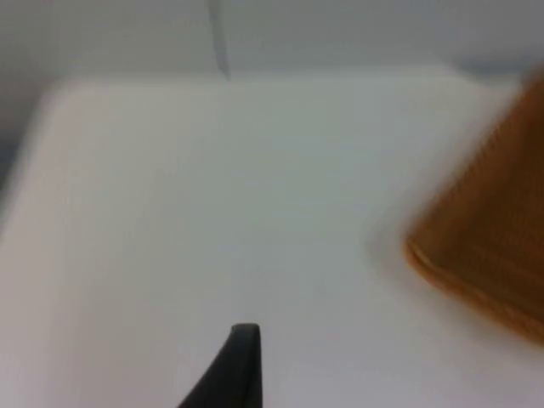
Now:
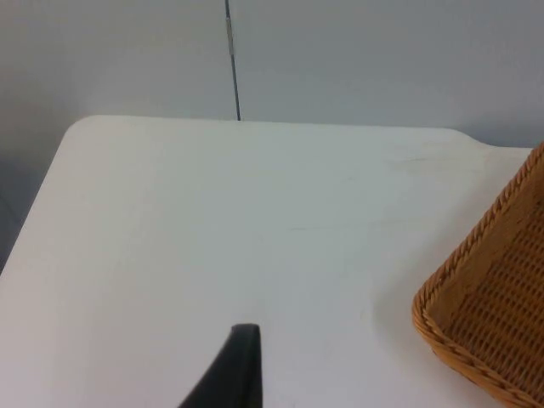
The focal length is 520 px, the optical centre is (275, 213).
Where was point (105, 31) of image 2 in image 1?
out of view
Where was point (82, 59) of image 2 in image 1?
out of view
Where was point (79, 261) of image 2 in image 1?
[29, 206]
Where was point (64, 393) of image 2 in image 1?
[36, 344]
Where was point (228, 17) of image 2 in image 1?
out of view
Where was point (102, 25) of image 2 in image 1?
out of view
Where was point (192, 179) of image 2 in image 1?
[138, 103]
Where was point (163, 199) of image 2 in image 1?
[110, 128]
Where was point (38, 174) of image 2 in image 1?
out of view
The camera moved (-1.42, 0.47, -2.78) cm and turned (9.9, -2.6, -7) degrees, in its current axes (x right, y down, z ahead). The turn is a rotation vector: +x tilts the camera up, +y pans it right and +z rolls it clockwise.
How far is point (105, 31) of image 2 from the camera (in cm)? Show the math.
Same point in image 1: out of view, so can't triangulate
Depth ~ 57.3 cm
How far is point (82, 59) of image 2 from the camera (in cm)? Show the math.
Same point in image 1: out of view, so can't triangulate
Depth ~ 60.7 cm
